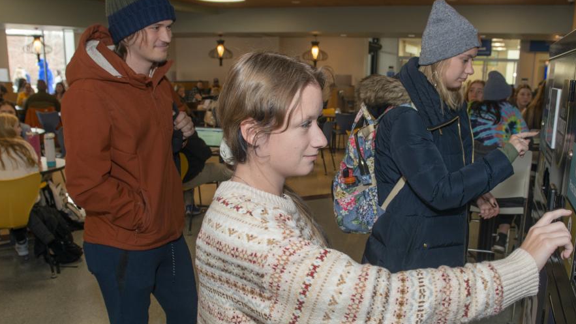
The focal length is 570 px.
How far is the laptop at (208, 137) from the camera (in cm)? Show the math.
Opposite edges: (197, 134), (222, 134)
Real span ≈ 27.8 cm
Apparent span = 222 - 197 = 25 px
Depth = focal length × real span / apparent span = 570 × 27.8 / 25 = 633.8 cm
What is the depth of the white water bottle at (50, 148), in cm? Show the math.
Opposite edges: (49, 132), (50, 168)
Real span ≈ 30.6 cm
Apparent span = √((50 - 49)² + (168 - 132)²) = 36 px
Depth = focal length × real span / apparent span = 570 × 30.6 / 36 = 484.5 cm
